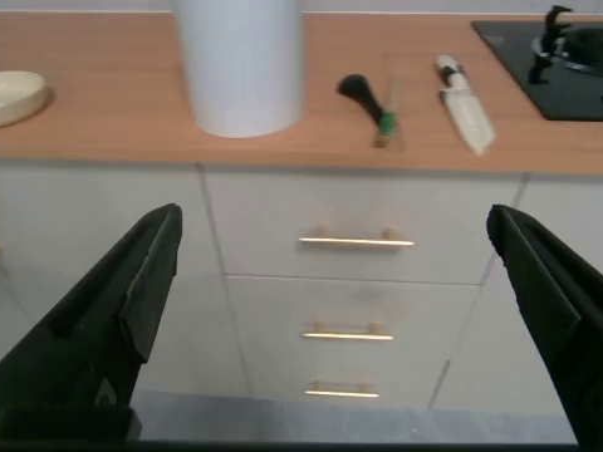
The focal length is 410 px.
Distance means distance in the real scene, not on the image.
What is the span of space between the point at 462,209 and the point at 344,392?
19.15 inches

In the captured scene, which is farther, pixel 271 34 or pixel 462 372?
pixel 462 372

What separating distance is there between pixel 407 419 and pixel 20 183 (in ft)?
2.950

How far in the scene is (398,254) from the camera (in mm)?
541

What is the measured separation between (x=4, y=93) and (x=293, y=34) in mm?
404

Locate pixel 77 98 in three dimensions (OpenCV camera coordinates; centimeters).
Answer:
(-29.6, -16.9, 54.1)

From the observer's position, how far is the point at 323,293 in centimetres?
60.8

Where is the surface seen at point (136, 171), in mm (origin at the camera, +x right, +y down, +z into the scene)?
(-191, -63, 475)

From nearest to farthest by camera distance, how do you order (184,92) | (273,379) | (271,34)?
(271,34) → (184,92) → (273,379)

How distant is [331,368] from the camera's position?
2.498 feet

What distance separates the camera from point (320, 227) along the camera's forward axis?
516 millimetres

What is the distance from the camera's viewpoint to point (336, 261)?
0.559 metres

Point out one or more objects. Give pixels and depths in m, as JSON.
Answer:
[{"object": "white ribbed utensil holder", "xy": [236, 63], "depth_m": 0.402}, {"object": "black spoon", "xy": [362, 93], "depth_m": 0.512}, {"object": "black gas hob", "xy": [598, 63], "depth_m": 0.571}, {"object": "white-bladed knife", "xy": [464, 107], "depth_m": 0.487}]

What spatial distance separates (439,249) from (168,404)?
796 mm

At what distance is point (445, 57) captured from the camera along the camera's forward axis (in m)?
0.585

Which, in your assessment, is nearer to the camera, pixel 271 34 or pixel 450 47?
pixel 271 34

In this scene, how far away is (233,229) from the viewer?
528mm

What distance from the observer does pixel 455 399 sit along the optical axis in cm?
81.5
